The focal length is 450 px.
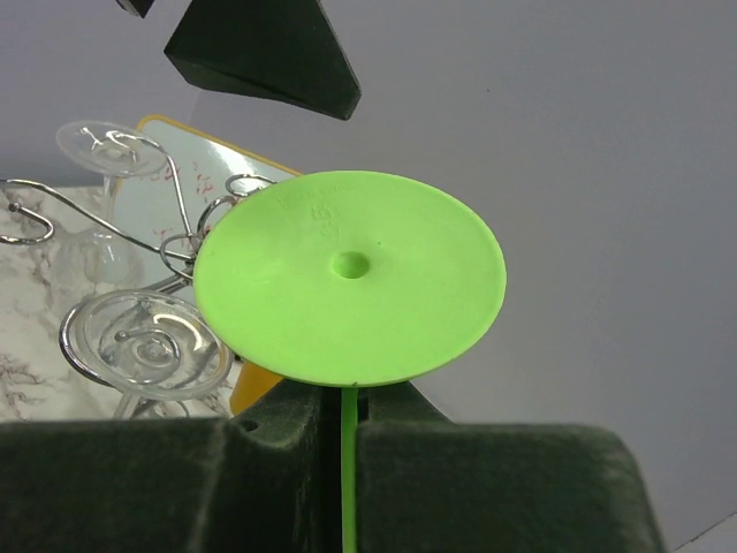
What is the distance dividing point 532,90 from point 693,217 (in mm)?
268

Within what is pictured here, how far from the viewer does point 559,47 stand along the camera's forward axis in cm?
59.7

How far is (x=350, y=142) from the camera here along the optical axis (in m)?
0.799

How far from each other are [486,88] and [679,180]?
287 millimetres

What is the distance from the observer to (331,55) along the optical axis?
0.495 ft

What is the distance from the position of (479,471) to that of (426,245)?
0.265 feet

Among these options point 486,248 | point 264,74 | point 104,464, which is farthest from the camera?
point 264,74

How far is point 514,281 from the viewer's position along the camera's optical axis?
0.710 m

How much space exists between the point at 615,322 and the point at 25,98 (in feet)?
3.205

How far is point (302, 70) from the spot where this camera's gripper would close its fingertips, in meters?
0.092

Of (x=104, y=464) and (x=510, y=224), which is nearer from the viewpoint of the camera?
(x=104, y=464)

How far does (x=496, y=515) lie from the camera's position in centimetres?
2.9

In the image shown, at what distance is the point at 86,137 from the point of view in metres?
0.311

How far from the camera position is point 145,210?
63.9 cm

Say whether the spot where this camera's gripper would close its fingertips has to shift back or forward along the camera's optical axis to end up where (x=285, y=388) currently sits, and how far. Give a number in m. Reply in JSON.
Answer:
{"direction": "back", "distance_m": 0.057}

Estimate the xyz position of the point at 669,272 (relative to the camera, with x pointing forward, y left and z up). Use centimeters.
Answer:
(59.8, -39.8, 1.0)

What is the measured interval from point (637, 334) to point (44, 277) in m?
0.846

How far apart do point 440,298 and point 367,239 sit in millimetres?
25

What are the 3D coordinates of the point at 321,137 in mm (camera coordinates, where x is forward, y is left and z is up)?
(829, 92, 261)

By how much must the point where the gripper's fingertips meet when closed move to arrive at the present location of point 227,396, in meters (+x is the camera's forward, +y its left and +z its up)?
(0.473, 0.194, -0.142)

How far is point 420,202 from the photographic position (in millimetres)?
118

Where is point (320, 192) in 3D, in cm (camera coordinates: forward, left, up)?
(12.2, 1.4, 2.3)

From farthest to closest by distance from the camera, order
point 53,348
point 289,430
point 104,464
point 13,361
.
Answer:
point 53,348 > point 13,361 > point 289,430 > point 104,464

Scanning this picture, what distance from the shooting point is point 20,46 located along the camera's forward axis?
668 mm

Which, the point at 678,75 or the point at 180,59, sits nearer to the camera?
the point at 180,59

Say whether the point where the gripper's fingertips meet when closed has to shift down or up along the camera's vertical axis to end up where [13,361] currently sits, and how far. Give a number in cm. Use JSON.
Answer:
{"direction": "down", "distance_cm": 7.4}

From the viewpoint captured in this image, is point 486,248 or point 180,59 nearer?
point 486,248
